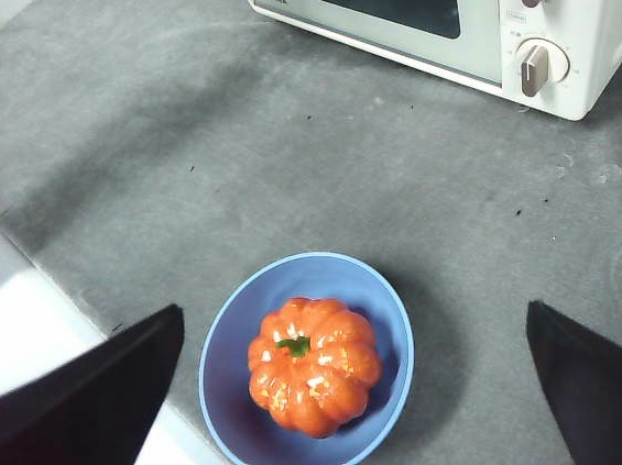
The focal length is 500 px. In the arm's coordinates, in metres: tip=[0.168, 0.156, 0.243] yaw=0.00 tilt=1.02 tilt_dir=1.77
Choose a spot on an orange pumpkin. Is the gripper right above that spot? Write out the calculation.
Orange pumpkin: pixel (314, 360)
Spot straight below the gripper: (466, 458)
Gap right in the image: about -0.075 m
Gap up in the image: about 0.045 m
Image right, in the arm's axes = (cos(yaw), sin(yaw)) = (cos(0.00), sin(0.00)) = (1.000, 0.000)
Image up, in the arm's axes = (-sin(yaw), cos(yaw)) = (0.000, 1.000)
Move = gap right * image right + gap up * image up = -0.075 * (1.000, 0.000) + 0.045 * (0.000, 1.000) = (-0.075, 0.045) m
New position = tip + move = (0.168, 0.156) + (-0.075, 0.045) = (0.093, 0.201) m
Length of the move = sqrt((-0.075)^2 + 0.045^2) = 0.087 m
Lined up (within 0.02 m)? 0.087 >= 0.02, so no
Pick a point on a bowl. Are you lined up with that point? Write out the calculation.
Bowl: pixel (246, 432)
Spot straight below the gripper: (466, 458)
Gap right in the image: about -0.127 m
Gap up in the image: about 0.013 m
Image right, in the arm's axes = (cos(yaw), sin(yaw)) = (cos(0.00), sin(0.00)) = (1.000, 0.000)
Image up, in the arm's axes = (-sin(yaw), cos(yaw)) = (0.000, 1.000)
Move = gap right * image right + gap up * image up = -0.127 * (1.000, 0.000) + 0.013 * (0.000, 1.000) = (-0.127, 0.013) m
New position = tip + move = (0.168, 0.156) + (-0.127, 0.013) = (0.041, 0.169) m
Length of the move = sqrt((-0.127)^2 + 0.013^2) = 0.128 m
Lined up (within 0.02 m)? 0.128 >= 0.02, so no
